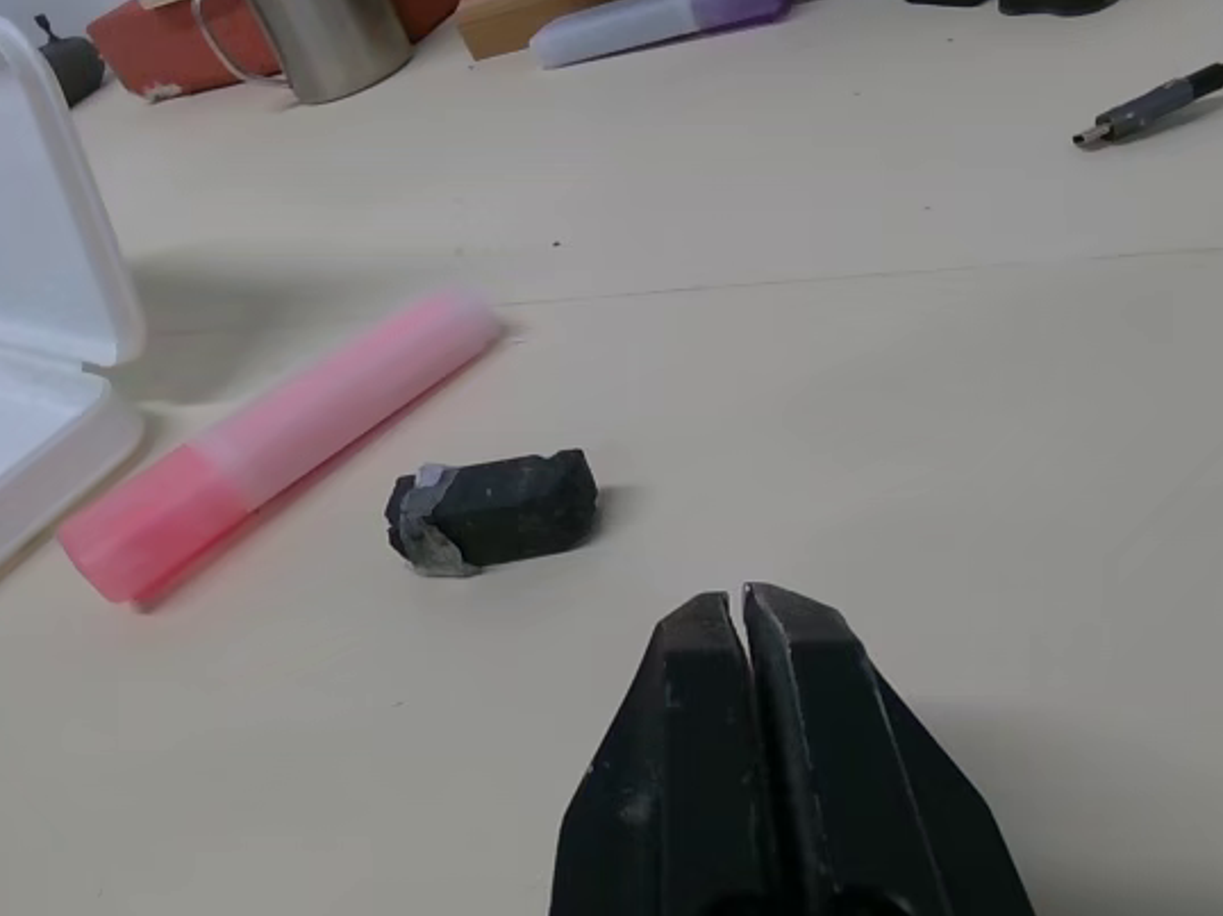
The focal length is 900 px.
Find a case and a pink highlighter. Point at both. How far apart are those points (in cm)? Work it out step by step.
Case: pixel (30, 332), depth: about 27.3 cm
Pink highlighter: pixel (135, 542), depth: about 19.4 cm
Gap across the image: about 10.1 cm
Depth gap = 27.3 - 19.4 = 7.9 cm
Total distance = sqrt(gap across the image^2 + depth gap^2) = sqrt(10.1^2 + 7.9^2) = 12.8 cm
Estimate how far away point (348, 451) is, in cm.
22.4
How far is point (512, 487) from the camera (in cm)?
16.4
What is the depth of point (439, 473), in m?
0.17
